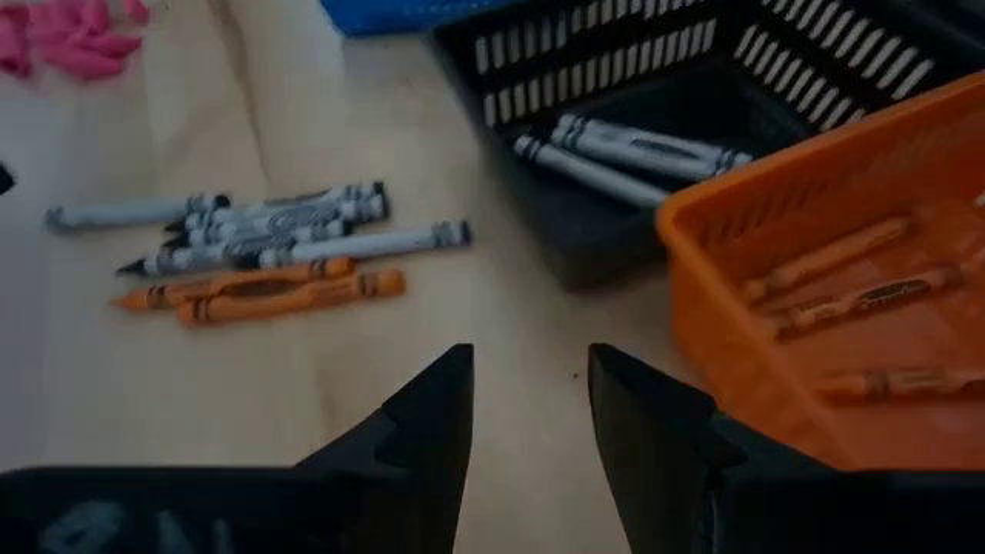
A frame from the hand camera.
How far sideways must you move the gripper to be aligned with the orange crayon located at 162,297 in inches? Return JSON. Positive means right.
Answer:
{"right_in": -5.3}
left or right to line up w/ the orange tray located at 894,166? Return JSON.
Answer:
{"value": "right"}
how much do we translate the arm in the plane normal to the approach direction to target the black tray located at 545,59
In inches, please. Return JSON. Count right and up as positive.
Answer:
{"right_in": 0.4, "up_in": 2.8}
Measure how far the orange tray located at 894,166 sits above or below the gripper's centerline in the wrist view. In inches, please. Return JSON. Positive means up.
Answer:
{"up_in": 1.4}
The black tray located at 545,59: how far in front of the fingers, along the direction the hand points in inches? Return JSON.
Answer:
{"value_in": 4.9}
